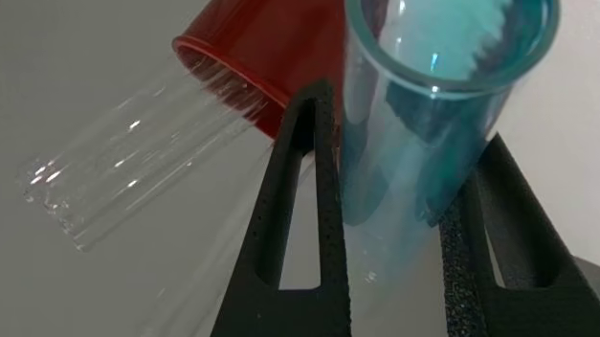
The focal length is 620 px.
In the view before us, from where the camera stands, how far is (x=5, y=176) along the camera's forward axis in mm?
414

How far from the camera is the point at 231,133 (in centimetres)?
49.2

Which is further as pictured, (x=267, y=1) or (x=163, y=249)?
(x=163, y=249)

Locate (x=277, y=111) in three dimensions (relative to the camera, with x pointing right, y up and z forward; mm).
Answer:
(-10, 26, 283)

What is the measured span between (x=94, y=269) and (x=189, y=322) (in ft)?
0.32

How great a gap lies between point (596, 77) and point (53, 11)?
324mm

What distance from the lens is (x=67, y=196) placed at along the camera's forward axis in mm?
439

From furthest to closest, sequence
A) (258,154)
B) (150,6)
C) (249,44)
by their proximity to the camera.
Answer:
(258,154) → (150,6) → (249,44)

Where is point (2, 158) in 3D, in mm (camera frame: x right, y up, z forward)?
(-192, 7, 409)

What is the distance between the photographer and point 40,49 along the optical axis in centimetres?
40.0

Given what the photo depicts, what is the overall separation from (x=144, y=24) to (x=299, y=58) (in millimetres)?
244

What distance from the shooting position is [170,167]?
1.553ft

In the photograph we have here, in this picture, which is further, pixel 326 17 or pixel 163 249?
pixel 163 249

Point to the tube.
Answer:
(434, 96)

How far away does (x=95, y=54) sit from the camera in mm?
419

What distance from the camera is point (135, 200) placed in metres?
0.47

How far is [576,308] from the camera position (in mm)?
76

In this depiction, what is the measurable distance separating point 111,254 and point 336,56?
305 mm
